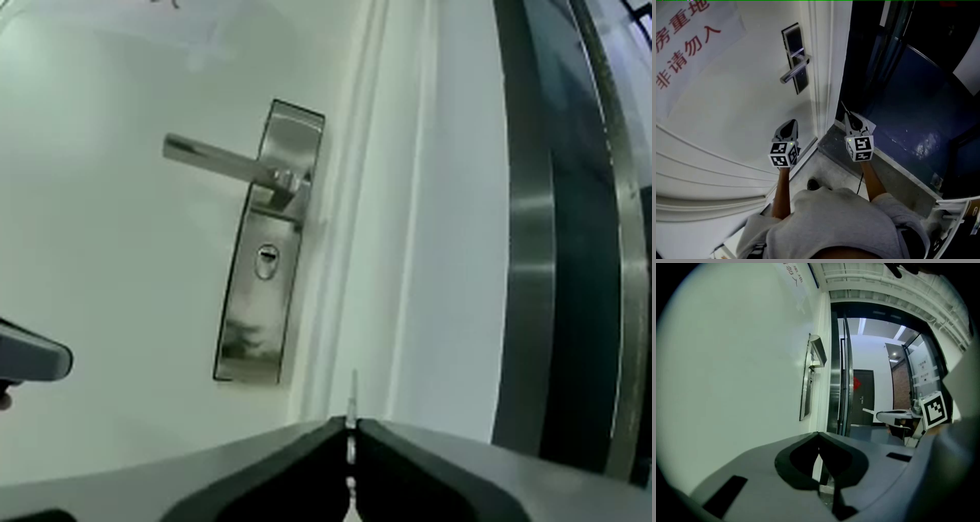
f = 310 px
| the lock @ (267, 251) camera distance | 33.7 centimetres |
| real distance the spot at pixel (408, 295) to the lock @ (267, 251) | 16.2 centimetres |
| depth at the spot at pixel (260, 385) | 32.2 centimetres |
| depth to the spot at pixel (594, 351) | 33.1 centimetres |
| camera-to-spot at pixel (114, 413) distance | 27.0 centimetres |
